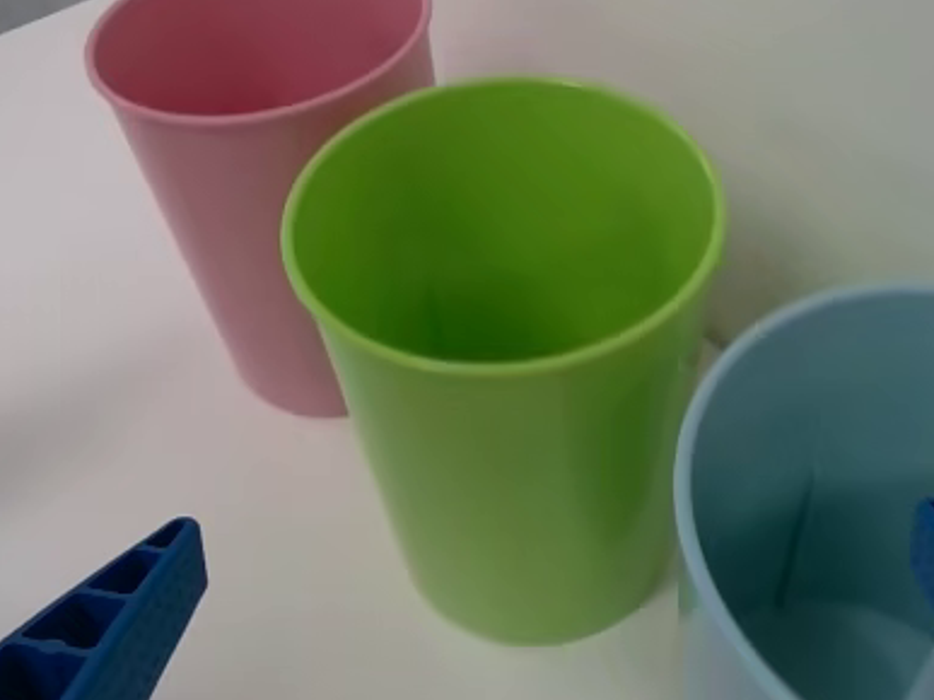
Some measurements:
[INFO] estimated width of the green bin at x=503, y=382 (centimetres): 14.8
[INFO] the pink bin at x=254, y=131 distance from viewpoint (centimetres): 40.0
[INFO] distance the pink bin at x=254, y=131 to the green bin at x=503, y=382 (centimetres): 17.4
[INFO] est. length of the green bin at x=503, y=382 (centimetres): 26.5
